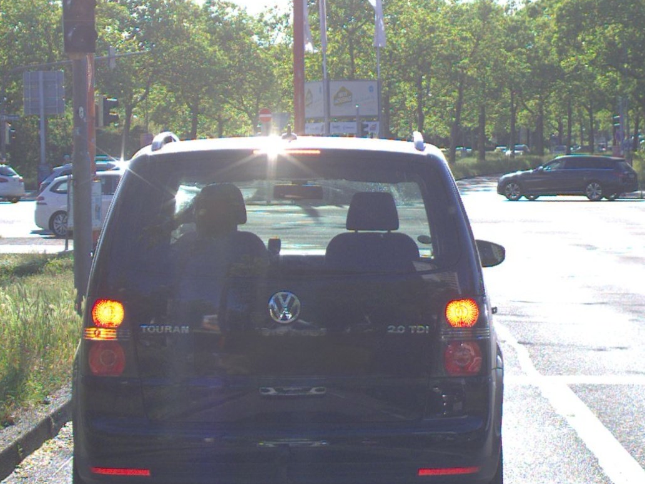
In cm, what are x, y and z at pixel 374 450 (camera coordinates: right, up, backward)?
(20, -77, -798)

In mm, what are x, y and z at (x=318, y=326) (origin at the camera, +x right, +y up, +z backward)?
(-13, -316, -8011)

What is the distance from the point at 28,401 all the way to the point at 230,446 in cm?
419

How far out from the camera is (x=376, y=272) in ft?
26.4

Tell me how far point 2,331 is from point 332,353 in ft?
19.8

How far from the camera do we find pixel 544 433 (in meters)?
12.2

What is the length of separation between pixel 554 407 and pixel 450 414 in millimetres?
5508

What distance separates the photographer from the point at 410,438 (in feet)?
26.1

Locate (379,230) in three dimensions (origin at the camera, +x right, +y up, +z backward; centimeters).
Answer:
(21, 4, -807)

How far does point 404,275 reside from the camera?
8.99m

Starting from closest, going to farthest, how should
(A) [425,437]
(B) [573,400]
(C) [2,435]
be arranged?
(A) [425,437]
(C) [2,435]
(B) [573,400]

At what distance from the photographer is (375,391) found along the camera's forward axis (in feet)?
26.2

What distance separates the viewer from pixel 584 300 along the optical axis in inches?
975

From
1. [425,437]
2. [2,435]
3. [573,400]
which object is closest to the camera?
[425,437]

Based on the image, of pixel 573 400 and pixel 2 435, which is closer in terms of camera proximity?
pixel 2 435

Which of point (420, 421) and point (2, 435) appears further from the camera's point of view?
point (2, 435)

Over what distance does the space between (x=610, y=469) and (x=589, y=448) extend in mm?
804

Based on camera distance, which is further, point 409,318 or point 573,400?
point 573,400

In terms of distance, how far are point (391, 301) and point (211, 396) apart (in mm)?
778

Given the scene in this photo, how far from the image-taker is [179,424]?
8.02 metres

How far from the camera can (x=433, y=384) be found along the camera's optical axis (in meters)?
7.92

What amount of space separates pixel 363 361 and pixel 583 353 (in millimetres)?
9560

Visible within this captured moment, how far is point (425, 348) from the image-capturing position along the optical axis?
7945 millimetres
